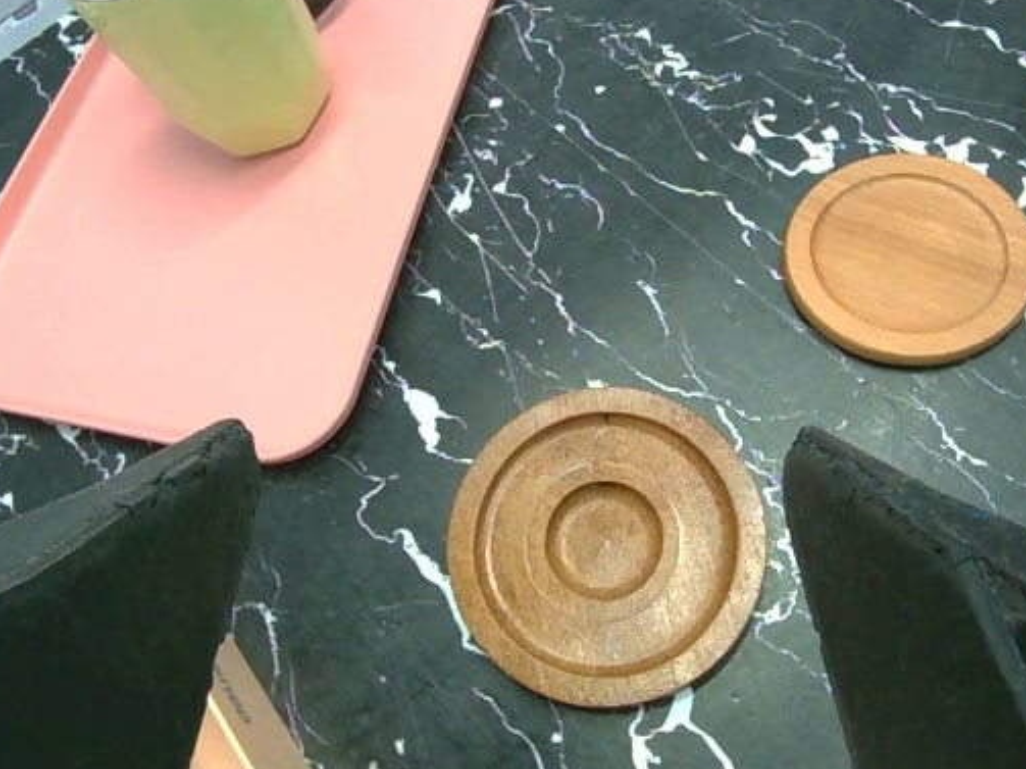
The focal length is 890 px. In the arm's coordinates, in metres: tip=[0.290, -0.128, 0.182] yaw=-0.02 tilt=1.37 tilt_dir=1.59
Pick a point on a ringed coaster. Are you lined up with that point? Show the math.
Ringed coaster: at (606, 545)
Where the gripper would land if it went straight down: (618, 616)
Offset right in the picture ≈ -0.003 m
Offset up in the picture ≈ 0.024 m
Picture right, in the arm's axes = (cos(yaw), sin(yaw)) = (cos(-0.02), sin(-0.02)) = (1.000, -0.020)
Picture up, in the arm's axes = (-sin(yaw), cos(yaw)) = (0.020, 1.000)
Move = offset right · picture right + offset up · picture up = -0.003 · (1.000, -0.020) + 0.024 · (0.020, 1.000) = (-0.003, 0.024) m
Goal = tip + move = (0.290, -0.128) + (-0.003, 0.024) = (0.287, -0.104) m
Length of the move = √((-0.003)² + 0.024²) = 0.024 m
Lined up (within 0.02 m)? 0.024 ≥ 0.02, so no
